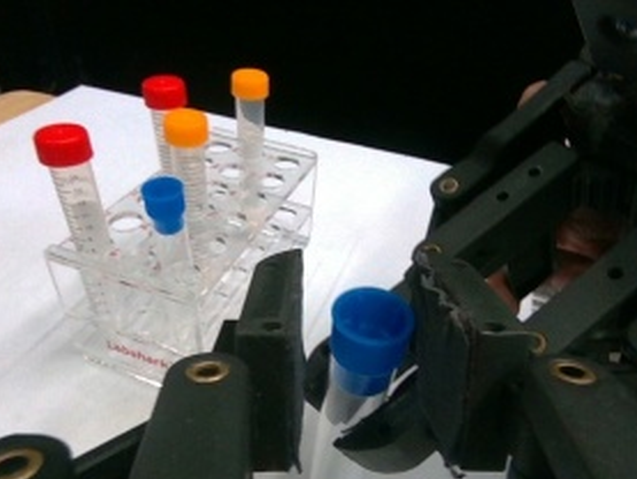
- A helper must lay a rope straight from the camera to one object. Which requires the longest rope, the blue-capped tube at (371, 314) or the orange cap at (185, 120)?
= the orange cap
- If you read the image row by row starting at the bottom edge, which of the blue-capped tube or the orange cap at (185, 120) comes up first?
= the blue-capped tube
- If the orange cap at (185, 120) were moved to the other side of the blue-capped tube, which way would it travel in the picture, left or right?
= right
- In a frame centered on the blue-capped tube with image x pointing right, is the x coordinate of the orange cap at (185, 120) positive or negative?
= negative
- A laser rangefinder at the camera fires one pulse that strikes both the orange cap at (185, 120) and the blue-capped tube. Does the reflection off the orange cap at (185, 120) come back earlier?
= no
